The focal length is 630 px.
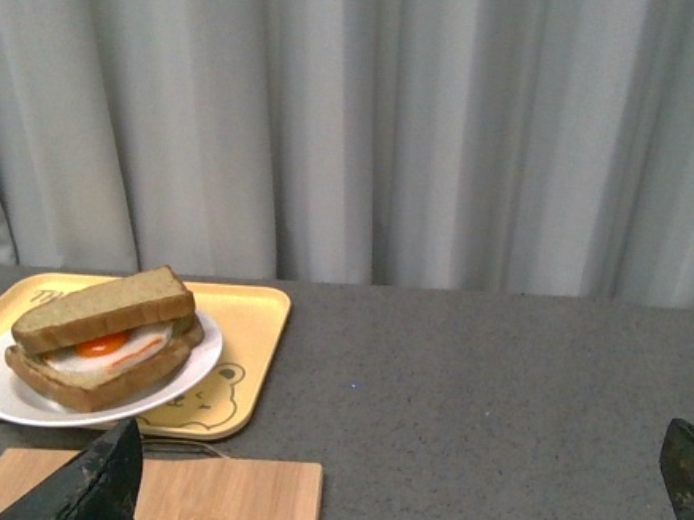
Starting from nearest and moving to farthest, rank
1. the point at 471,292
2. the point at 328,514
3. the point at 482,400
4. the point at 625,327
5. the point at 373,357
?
1. the point at 328,514
2. the point at 482,400
3. the point at 373,357
4. the point at 625,327
5. the point at 471,292

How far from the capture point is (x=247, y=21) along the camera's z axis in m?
0.611

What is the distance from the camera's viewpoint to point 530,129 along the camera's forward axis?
26.63 inches

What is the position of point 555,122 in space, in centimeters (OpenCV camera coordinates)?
(21.3, -14.0, 65.7)

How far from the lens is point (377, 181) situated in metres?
0.706

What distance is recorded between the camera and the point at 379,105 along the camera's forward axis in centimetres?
66.6

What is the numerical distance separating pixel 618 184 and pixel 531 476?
0.347m

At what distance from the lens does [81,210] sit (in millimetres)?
698

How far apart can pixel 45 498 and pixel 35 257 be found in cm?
76.1

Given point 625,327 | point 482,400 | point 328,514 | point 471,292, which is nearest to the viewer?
point 328,514

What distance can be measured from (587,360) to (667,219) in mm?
208

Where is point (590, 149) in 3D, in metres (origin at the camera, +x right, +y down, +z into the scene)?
(0.245, -0.111, 0.645)

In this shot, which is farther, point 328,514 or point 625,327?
point 625,327

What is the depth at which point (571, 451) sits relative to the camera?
19.09 inches

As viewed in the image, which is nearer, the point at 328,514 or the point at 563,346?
the point at 328,514

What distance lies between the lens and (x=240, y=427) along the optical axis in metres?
0.503

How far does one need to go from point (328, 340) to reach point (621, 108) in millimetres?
362

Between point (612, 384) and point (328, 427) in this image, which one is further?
point (612, 384)

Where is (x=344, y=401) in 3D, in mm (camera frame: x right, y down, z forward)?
(-2, 121, 535)

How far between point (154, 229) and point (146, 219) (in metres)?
0.014

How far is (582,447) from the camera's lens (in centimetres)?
48.9

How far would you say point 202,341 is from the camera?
53.3 cm

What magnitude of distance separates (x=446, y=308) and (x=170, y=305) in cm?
30.3
